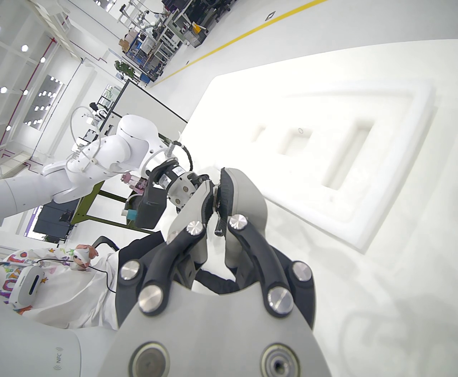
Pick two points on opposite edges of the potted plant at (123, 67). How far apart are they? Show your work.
Actual size: about 66.2 cm
Opposite edges: (114, 63), (135, 74)
Size in pixels = sqrt((135 - 114)^2 + (74 - 63)^2) = 24 px
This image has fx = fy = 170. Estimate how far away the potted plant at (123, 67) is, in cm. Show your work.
Depth = focal length * actual size / size in pixels = 170 * 66.2 / 24 = 468.9 cm
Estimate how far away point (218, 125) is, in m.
0.54
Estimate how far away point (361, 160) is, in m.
0.20
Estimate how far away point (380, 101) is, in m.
0.20
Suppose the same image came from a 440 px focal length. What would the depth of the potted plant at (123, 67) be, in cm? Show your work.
Depth = focal length * actual size / size in pixels = 440 * 66.2 / 24 = 1213.7 cm
